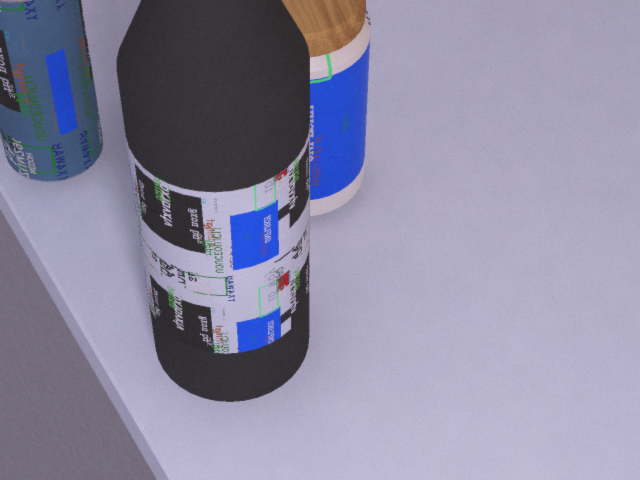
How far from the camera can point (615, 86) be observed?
32.28 inches

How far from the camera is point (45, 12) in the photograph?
2.224 ft

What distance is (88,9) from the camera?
859 mm

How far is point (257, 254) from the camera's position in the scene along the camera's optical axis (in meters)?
0.60

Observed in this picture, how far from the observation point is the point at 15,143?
0.75m

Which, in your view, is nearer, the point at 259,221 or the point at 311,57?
the point at 259,221

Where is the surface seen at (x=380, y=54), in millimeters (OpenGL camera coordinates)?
(35, 108, -836)

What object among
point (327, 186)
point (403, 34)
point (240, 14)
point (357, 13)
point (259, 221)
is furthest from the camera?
point (403, 34)

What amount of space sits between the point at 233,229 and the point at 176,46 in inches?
3.56

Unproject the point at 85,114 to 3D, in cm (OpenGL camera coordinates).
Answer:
(-12.2, 6.5, -74.3)

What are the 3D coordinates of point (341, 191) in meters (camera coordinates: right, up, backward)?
(0.011, 0.025, -0.743)

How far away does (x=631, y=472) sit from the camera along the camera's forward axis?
0.66 metres

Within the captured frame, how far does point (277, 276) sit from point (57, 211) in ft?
0.60

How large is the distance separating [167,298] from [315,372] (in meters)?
0.10

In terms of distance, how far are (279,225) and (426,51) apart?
0.28 metres

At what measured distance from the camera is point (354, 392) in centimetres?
68.4

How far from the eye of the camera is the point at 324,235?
747mm

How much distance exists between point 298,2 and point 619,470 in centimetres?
26.3

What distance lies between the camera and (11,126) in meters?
0.74

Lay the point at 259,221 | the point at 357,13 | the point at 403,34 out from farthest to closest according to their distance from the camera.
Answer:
the point at 403,34 > the point at 357,13 > the point at 259,221

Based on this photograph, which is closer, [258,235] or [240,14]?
[240,14]

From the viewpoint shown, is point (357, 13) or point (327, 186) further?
point (327, 186)

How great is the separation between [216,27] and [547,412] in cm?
26.7
